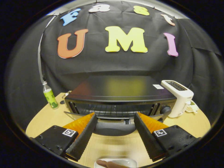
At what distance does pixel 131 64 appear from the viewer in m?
0.547

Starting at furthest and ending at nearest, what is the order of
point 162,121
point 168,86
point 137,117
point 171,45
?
point 171,45
point 168,86
point 162,121
point 137,117

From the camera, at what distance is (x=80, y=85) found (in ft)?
0.891

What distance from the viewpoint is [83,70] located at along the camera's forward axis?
0.554 metres

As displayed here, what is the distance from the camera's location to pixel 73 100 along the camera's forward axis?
182 millimetres

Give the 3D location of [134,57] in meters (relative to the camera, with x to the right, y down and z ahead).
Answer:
(0.167, -0.230, 0.536)

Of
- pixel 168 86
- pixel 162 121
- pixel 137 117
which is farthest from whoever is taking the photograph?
pixel 168 86

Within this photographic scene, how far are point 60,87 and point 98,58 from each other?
18.63 inches

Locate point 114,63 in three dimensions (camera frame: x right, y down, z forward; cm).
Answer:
(1.7, -17.6, 55.0)

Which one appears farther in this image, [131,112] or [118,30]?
[118,30]

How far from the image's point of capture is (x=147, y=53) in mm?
522

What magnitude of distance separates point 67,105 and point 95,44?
534mm

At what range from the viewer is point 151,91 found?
0.204 meters

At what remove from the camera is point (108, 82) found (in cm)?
29.4

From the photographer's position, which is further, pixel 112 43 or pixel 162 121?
pixel 112 43

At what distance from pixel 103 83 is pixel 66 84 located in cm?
48.0

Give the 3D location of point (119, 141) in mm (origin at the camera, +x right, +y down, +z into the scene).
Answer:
(25, 241, 200)

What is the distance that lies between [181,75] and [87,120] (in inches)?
36.48

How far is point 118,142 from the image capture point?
19.5cm

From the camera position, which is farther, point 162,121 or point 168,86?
point 168,86

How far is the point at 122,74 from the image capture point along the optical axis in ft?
1.841

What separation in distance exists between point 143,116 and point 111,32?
2.200 ft

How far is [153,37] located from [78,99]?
30.03 inches
